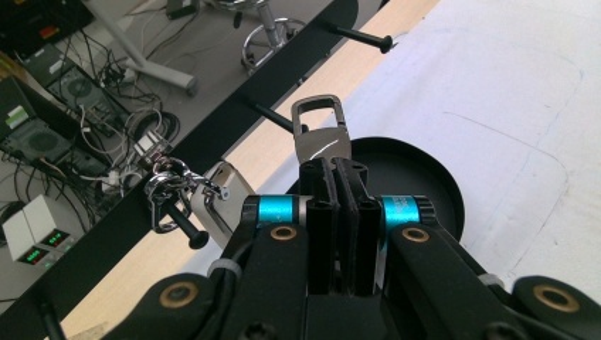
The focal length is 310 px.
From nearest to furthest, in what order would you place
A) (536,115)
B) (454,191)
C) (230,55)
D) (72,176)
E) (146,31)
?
(454,191) < (536,115) < (72,176) < (230,55) < (146,31)

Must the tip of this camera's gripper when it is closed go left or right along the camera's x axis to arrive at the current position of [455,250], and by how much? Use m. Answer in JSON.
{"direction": "right", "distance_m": 0.026}

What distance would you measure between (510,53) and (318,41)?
31.5 cm

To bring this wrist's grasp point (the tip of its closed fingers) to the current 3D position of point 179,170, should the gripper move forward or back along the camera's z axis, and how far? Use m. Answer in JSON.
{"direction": "forward", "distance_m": 0.027}

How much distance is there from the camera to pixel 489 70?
36.2 centimetres

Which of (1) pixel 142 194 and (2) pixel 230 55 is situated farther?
(2) pixel 230 55

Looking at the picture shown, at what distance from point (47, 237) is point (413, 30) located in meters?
1.31

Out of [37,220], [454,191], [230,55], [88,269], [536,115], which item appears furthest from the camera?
[230,55]

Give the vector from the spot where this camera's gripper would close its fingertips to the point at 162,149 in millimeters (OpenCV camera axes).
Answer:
(-75, -17, 32)

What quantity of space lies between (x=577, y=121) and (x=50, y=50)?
5.804ft

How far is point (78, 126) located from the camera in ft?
4.41

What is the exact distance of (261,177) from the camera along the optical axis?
37.2 cm

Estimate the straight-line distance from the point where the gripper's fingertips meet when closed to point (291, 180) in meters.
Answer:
0.24

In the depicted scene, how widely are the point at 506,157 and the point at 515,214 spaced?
60mm

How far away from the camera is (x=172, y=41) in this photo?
175.9 cm

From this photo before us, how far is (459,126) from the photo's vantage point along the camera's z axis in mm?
333

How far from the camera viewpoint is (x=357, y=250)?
0.08 m

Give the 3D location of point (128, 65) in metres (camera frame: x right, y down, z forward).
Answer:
(-0.923, -0.558, 1.635)

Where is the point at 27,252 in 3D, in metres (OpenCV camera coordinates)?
(-0.951, 0.289, 1.063)

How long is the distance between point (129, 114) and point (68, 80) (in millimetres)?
290

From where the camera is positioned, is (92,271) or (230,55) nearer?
(92,271)

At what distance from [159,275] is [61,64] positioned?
1.32m

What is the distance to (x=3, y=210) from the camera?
1.40 m

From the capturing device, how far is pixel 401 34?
0.43 meters

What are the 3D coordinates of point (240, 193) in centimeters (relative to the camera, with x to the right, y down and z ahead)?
(-3.5, 1.4, 18.0)

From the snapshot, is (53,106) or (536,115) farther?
(53,106)

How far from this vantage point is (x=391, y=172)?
12.72 inches
